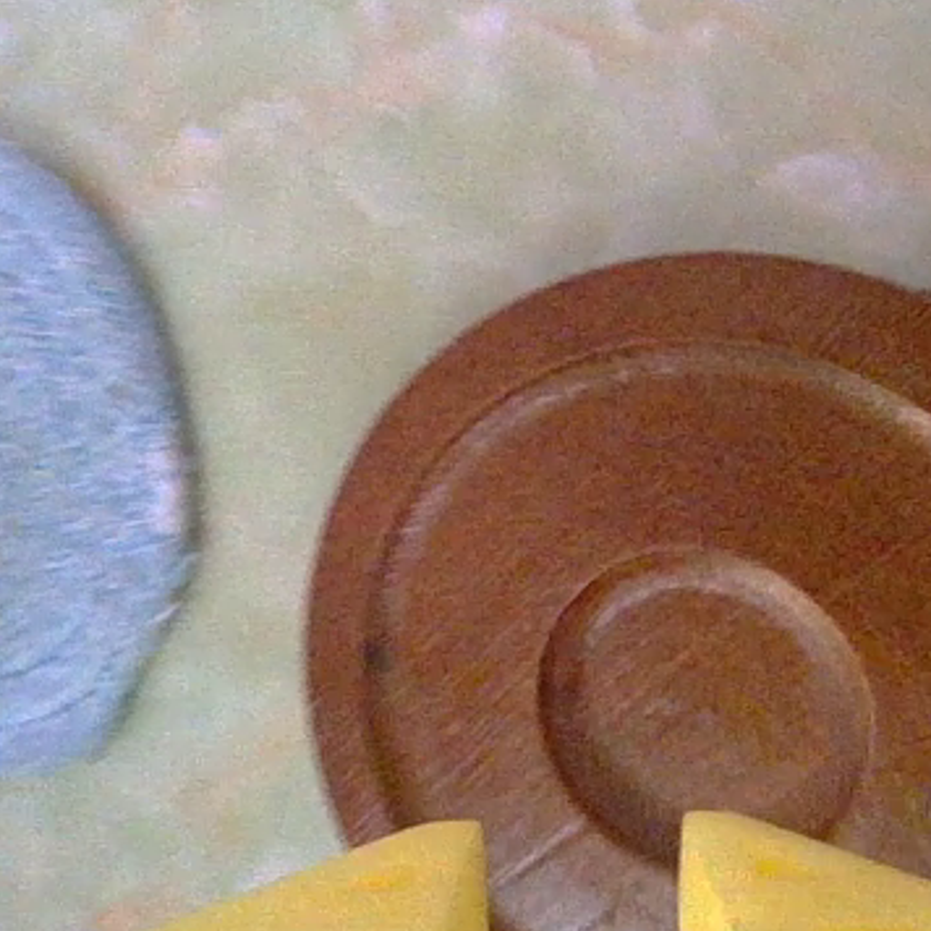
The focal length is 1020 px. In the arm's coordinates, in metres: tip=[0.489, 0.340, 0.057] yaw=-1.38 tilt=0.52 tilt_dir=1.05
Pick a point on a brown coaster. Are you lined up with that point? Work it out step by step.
Brown coaster: pixel (767, 673)
Going straight down, the gripper lands at: (692, 736)
Error right in the image ≈ 0.010 m
Error up in the image ≈ 0.008 m
Image right, in the arm's axes = (cos(yaw), sin(yaw)) = (cos(-1.38), sin(-1.38)) = (0.190, -0.982)
Image up, in the arm's axes = (-sin(yaw), cos(yaw)) = (0.982, 0.190)
Move = error right × image right + error up × image up = 0.010 × (0.190, -0.982) + 0.008 × (0.982, 0.190) = (0.010, -0.008) m
Target = tip + move = (0.489, 0.340) + (0.010, -0.008) = (0.499, 0.332) m
Length of the move = √(0.010² + (-0.008)²) = 0.013 m
Lined up (within 0.02 m)? 0.013 < 0.02, so yes
